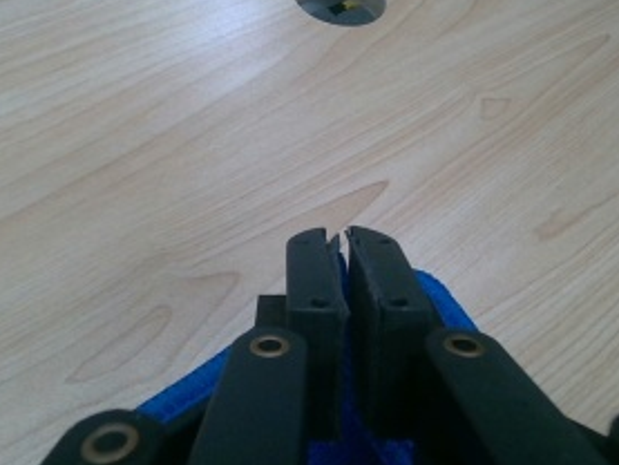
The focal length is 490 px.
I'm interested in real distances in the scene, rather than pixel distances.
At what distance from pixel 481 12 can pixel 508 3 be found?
0.82 inches

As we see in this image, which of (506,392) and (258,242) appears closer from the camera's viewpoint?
(506,392)

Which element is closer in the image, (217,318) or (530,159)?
(217,318)

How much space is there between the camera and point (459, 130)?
0.218 m

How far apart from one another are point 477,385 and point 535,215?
0.506 feet

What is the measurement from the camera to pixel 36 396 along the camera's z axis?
136mm

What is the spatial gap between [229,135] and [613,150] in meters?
0.174

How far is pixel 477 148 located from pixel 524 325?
0.263 ft

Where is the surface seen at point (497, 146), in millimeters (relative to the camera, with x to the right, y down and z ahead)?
(82, -38, 217)

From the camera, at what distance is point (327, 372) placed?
0.082 metres

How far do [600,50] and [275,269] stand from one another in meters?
0.222

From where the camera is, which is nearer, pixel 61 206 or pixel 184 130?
pixel 61 206

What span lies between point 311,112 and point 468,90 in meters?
0.079

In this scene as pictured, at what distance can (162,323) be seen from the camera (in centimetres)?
15.3

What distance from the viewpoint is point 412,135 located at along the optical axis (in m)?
0.212

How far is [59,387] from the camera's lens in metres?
0.138

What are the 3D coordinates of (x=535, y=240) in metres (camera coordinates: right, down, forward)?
(0.088, 0.003, 0.193)

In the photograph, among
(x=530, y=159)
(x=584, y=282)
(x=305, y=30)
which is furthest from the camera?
(x=305, y=30)

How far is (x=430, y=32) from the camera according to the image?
251 millimetres

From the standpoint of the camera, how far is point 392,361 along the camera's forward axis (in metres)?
0.081

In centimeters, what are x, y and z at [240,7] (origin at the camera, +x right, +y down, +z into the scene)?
(-3.4, -11.0, 23.8)

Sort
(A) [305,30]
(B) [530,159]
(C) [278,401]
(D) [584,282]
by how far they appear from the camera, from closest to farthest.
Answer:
(C) [278,401], (D) [584,282], (B) [530,159], (A) [305,30]

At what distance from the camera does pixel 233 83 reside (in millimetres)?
211
